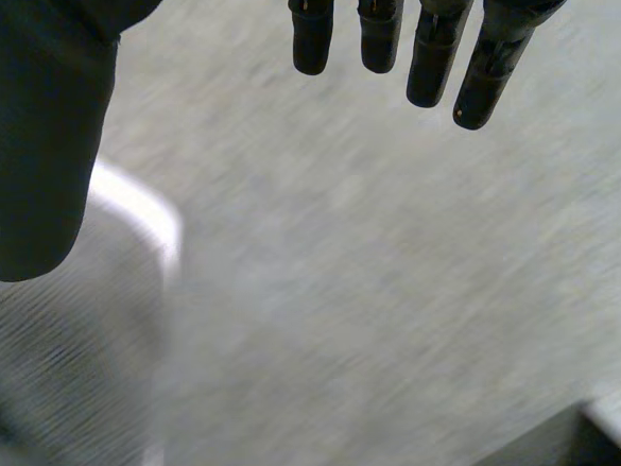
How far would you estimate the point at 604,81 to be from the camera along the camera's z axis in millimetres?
632

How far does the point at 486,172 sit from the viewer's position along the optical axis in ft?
2.14

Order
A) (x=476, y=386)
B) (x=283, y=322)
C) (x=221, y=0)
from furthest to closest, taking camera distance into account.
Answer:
(x=476, y=386), (x=283, y=322), (x=221, y=0)

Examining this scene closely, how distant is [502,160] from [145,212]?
524mm

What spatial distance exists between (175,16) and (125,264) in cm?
28.8

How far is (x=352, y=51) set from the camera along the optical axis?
527mm

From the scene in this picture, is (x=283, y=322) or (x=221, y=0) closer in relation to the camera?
(x=221, y=0)

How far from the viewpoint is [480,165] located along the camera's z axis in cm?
64.4

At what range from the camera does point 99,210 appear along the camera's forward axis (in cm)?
40.1

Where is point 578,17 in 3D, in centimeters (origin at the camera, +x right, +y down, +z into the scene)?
(37.0, -29.8, 58.0)

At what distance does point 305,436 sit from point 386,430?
0.17 meters

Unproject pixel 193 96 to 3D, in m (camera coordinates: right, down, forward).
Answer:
(-0.143, -0.168, 0.504)

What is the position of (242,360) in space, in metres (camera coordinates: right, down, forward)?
(-0.113, 0.212, 0.697)

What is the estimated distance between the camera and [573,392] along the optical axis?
0.96 meters

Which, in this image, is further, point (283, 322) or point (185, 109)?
point (283, 322)

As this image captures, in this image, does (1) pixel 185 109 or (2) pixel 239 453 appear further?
(2) pixel 239 453

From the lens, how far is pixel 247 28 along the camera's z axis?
1.598ft

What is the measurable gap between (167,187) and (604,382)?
40.58 inches

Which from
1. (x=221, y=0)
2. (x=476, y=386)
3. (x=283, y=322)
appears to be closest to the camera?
(x=221, y=0)

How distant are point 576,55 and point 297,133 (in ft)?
1.38

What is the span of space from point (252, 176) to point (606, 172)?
23.31 inches

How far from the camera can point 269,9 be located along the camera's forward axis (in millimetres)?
484

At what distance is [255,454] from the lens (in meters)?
0.80
